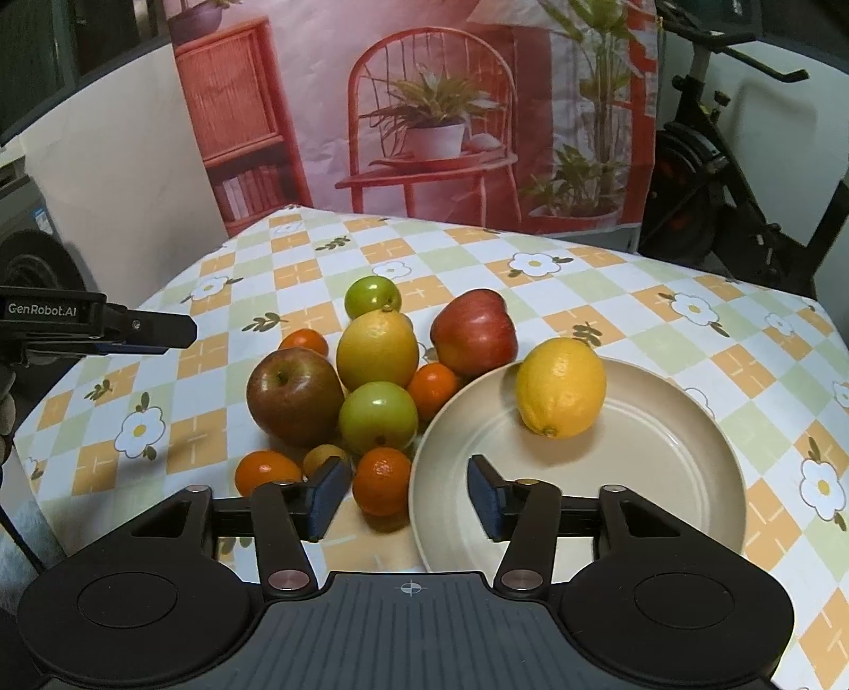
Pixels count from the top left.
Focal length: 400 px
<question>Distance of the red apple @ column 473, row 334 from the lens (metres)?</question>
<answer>about 0.246 m</answer>
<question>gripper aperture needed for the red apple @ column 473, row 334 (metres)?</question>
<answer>about 0.053 m</answer>
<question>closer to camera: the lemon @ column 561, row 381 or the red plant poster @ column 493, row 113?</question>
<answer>the lemon</answer>
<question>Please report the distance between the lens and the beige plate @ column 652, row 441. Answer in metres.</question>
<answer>about 0.213 m</answer>
